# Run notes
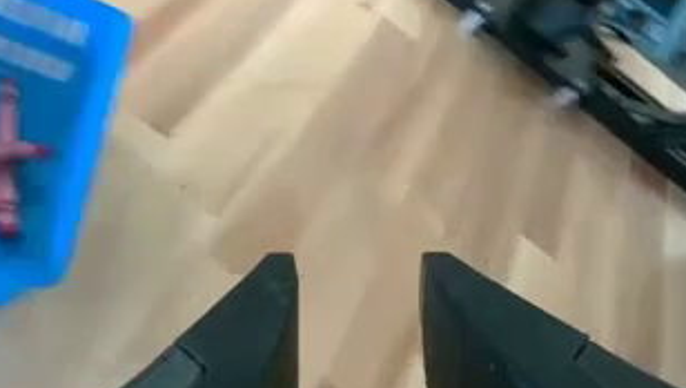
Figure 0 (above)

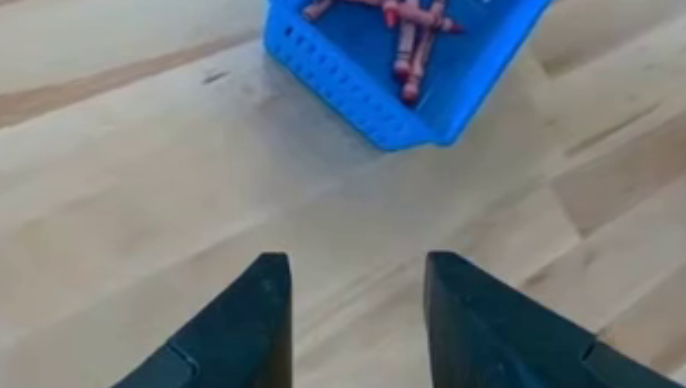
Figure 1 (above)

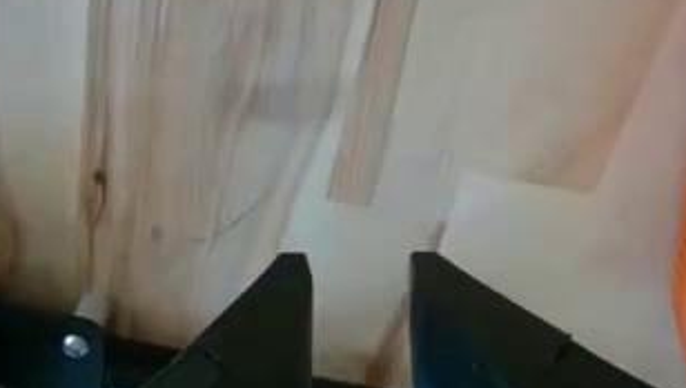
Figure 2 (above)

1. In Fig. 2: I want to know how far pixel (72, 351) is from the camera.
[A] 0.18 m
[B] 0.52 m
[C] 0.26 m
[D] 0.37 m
[C]
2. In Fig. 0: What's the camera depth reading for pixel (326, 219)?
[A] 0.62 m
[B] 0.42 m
[B]
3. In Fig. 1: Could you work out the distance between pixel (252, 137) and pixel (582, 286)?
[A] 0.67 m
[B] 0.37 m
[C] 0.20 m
[C]
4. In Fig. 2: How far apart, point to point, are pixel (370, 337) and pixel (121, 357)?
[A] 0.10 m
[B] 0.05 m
[A]
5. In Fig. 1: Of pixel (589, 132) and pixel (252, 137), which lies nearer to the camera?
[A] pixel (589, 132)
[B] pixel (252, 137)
[B]
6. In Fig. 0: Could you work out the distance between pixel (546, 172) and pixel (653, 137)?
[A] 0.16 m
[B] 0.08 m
[A]
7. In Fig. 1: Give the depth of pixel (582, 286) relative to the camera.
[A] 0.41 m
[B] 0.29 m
[A]
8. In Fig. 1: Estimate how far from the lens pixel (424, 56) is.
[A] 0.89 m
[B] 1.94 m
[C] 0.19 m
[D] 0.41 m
[D]
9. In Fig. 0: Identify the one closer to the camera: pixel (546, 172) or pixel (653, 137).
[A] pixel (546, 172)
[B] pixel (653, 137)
[A]
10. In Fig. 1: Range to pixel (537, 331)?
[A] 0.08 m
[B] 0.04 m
[A]
